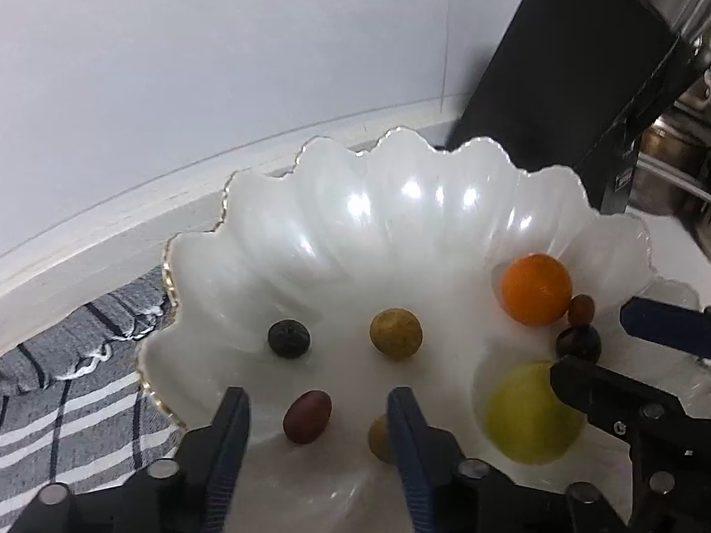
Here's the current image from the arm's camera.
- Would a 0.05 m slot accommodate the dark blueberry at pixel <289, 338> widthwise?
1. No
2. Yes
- 2. Yes
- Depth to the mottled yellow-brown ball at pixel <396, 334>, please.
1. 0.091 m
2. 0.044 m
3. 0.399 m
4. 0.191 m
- 4. 0.191 m
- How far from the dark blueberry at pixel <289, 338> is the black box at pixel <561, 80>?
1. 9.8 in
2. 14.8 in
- 1. 9.8 in
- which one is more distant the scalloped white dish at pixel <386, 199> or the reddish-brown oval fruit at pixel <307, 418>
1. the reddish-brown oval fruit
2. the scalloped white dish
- 2. the scalloped white dish
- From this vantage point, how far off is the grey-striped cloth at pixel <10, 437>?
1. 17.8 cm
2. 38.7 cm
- 1. 17.8 cm
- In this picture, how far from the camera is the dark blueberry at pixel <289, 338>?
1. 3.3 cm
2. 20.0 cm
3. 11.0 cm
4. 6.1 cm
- 2. 20.0 cm
